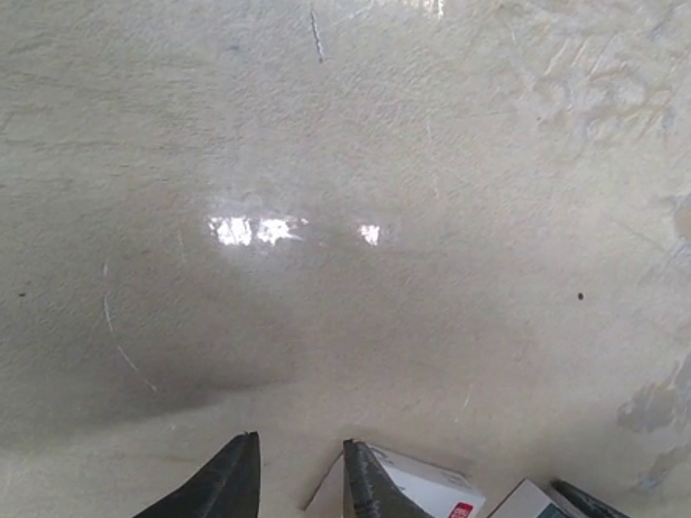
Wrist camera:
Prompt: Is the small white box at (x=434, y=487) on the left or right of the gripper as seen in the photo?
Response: Right.

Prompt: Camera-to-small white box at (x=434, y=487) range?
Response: 7.6 in.

